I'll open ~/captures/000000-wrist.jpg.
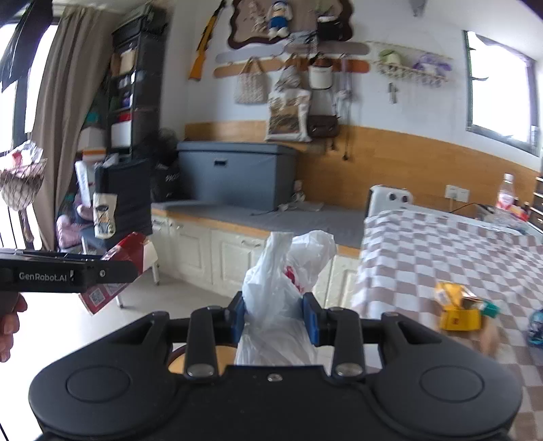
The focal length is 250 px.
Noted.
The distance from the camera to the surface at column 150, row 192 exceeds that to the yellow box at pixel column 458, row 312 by 110 centimetres.
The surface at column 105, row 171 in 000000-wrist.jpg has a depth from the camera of 101 centimetres.
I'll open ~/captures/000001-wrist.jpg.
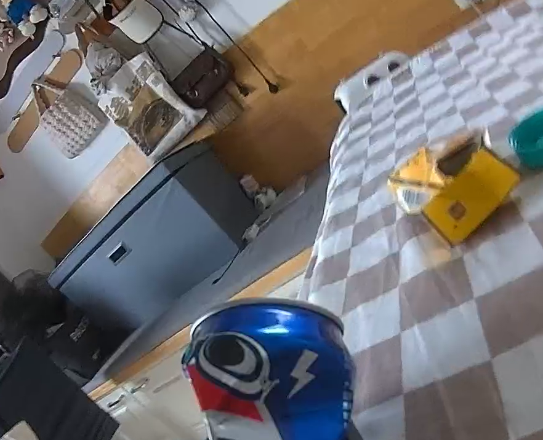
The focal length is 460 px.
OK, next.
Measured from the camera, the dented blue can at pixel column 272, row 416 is 10 centimetres away.
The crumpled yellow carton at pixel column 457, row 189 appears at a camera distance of 22 centimetres.
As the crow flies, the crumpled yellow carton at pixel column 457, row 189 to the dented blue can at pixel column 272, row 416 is 16 centimetres.
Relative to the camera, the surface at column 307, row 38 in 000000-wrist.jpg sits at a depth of 127 centimetres.
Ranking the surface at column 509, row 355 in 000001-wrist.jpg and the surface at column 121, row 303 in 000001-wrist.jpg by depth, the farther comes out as the surface at column 121, row 303 in 000001-wrist.jpg.
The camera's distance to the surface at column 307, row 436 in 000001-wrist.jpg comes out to 10 centimetres.
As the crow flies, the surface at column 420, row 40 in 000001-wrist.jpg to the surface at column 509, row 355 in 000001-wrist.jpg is 147 centimetres.
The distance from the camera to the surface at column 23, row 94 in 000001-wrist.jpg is 173 centimetres.
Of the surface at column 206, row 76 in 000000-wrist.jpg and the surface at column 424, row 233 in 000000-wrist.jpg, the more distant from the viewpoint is the surface at column 206, row 76 in 000000-wrist.jpg.
